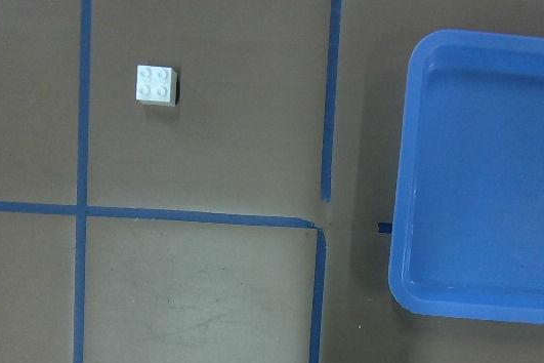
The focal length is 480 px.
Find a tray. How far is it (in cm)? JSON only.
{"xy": [530, 174], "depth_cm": 47.2}
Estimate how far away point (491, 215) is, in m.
0.476
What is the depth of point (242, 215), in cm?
47.5
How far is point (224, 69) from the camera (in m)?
0.462
